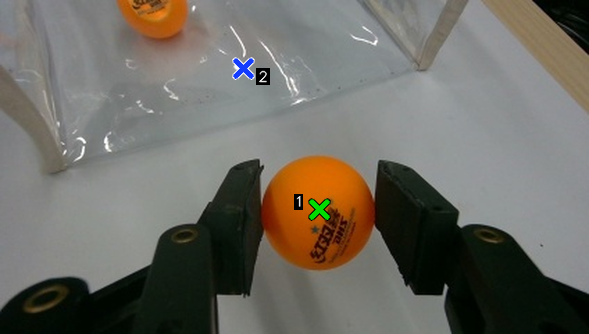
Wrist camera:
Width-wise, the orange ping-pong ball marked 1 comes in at 31 millimetres.
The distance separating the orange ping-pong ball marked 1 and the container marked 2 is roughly 150 millimetres.
